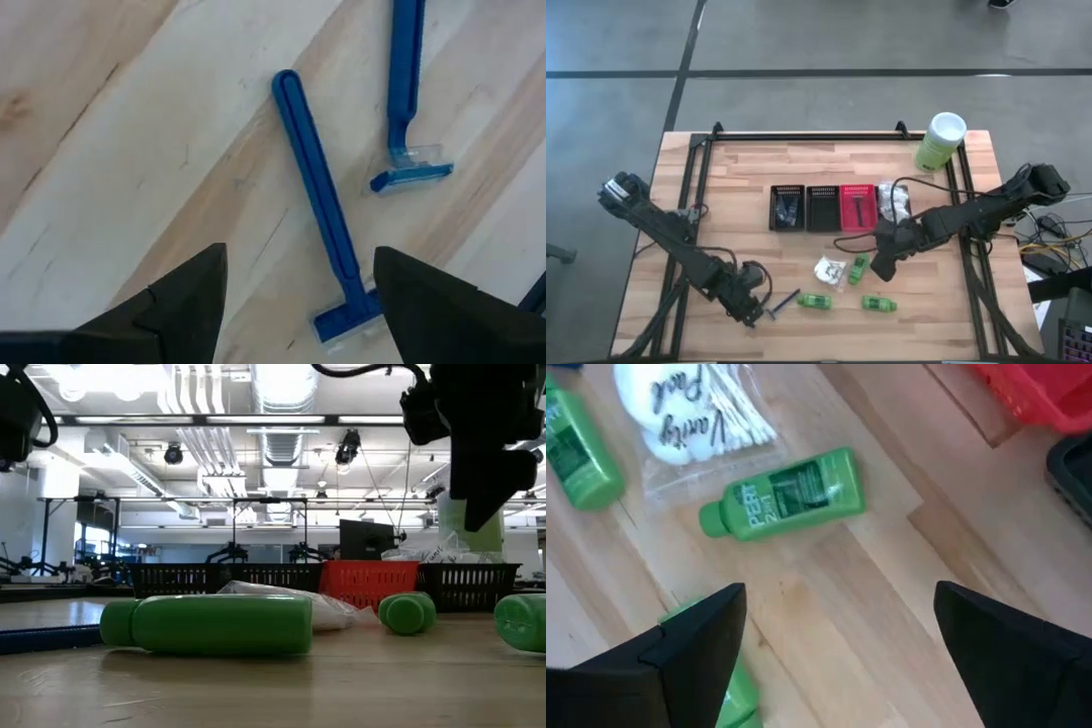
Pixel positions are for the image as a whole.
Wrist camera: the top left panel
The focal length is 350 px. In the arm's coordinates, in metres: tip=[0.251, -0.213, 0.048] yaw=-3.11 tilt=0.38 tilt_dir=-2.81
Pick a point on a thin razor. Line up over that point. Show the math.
Thin razor: pixel (324, 226)
Where the gripper would land: (260, 223)
Error right in the image ≈ 0.023 m
Error up in the image ≈ -0.001 m
Image right, in the arm's axes = (cos(yaw), sin(yaw)) = (cos(-3.11), sin(-3.11)) = (-1.000, -0.032)
Image up, in the arm's axes = (-sin(yaw), cos(yaw)) = (0.032, -1.000)
Move = error right × image right + error up × image up = 0.023 × (-1.000, -0.032) + (-0.001) × (0.032, -1.000) = (-0.023, 0.000) m
Target = tip + move = (0.251, -0.213) + (-0.023, 0.000) = (0.228, -0.213) m
Distance to move = √((-0.023)² + 0.000²) = 0.023 m
Lined up before moving (within 0.02 m)? 0.023 ≥ 0.02, so no
